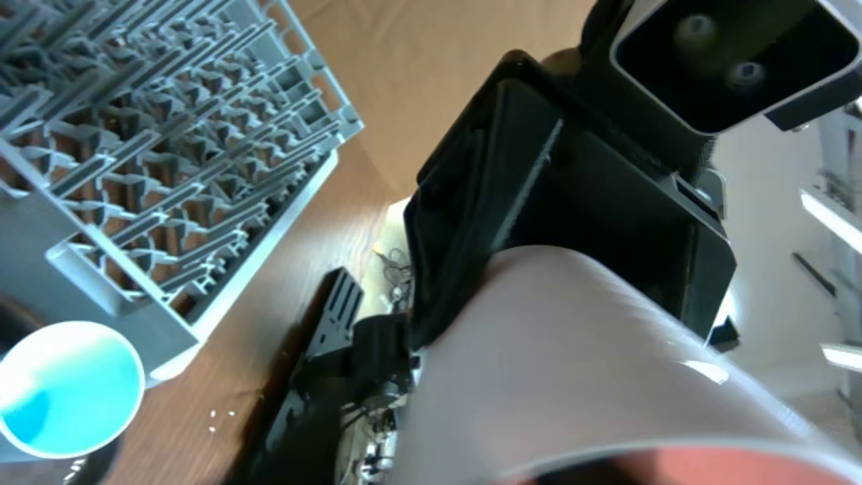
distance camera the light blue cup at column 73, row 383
about 27.9 centimetres
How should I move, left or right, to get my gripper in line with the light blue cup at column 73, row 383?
left
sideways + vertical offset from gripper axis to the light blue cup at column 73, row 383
left 23.2 centimetres, then down 13.2 centimetres
